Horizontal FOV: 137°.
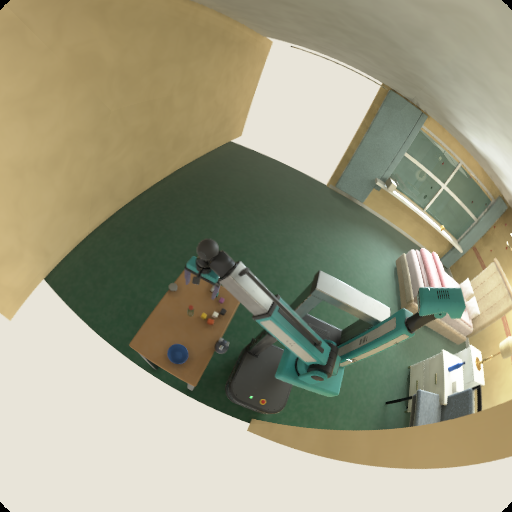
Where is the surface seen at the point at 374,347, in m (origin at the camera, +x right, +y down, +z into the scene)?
(0.499, 0.386, 0.750)

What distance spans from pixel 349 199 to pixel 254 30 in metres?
4.150

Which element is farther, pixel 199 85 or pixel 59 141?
pixel 199 85

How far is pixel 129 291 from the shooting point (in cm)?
182.5

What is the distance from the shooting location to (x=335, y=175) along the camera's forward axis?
4.292 metres

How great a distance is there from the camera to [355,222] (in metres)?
3.913

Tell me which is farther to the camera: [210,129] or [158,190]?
[210,129]

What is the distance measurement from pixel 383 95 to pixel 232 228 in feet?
12.544

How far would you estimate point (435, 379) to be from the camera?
155.5cm

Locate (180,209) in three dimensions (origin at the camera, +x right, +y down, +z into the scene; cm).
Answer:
(-101.7, -62.6, 271.7)

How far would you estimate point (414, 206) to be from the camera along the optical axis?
3651 mm

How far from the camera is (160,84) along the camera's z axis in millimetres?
1770

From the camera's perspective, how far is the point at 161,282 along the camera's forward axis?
2003 millimetres

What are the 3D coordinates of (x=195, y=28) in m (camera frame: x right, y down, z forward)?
(-0.740, -2.784, 1.468)

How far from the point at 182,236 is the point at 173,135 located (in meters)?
1.592

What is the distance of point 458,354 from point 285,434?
3440 mm

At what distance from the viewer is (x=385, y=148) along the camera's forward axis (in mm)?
3294

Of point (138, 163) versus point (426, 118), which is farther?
point (426, 118)

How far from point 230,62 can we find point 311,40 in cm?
141.0

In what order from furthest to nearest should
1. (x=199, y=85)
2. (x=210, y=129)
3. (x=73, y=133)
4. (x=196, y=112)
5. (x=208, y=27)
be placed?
(x=210, y=129) → (x=196, y=112) → (x=199, y=85) → (x=208, y=27) → (x=73, y=133)

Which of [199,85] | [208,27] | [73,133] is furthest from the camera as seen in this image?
[199,85]

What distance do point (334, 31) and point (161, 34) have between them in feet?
5.964

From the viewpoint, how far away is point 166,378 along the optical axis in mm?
1466
